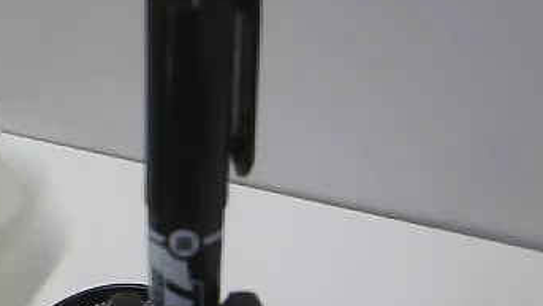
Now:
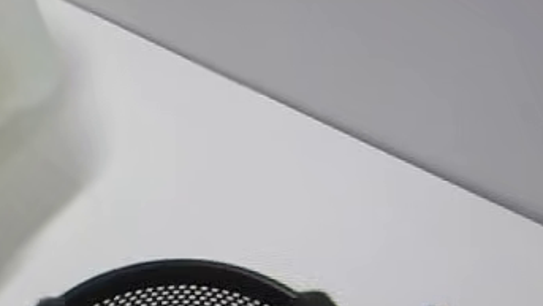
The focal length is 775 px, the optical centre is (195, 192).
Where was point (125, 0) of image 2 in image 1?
[62, 127]
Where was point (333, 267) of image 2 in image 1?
[233, 277]
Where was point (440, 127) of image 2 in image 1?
[291, 165]
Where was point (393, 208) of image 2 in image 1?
[272, 228]
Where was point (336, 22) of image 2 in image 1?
hidden
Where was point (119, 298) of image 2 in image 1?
out of view
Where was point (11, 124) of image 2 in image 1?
out of view
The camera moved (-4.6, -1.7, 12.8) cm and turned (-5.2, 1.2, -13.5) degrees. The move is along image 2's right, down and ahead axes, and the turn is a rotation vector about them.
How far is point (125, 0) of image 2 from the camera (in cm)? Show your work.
In image 1: (62, 127)
Lens distortion: small
With the camera's turn undone = (62, 127) rotated by (5.2, -1.2, 13.5) degrees = (71, 24)
Disparity in x = 71 - 125 = -54 px
Pixels from centre = 71 - 195 = -124 px
Depth = (focal length × move right - pixels from centre × move ahead) / disparity = (775 × (-4.6) - (-124) × 12.8) / (-54) = (-3565 - (-1587.2)) / (-54) = -1977.8 / (-54) = 36.6 cm
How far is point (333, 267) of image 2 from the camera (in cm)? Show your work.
In image 1: (233, 277)
Lens distortion: small
With the camera's turn undone = (233, 277) rotated by (5.2, -1.2, 13.5) degrees = (204, 212)
Disparity in x = 204 - 333 = -129 px
Pixels from centre = 204 - 195 = 9 px
Depth = (focal length × move right - pixels from centre × move ahead) / disparity = (775 × (-4.6) - 9 × 12.8) / (-129) = (-3565 - 115.2) / (-129) = -3680.2 / (-129) = 28.5 cm
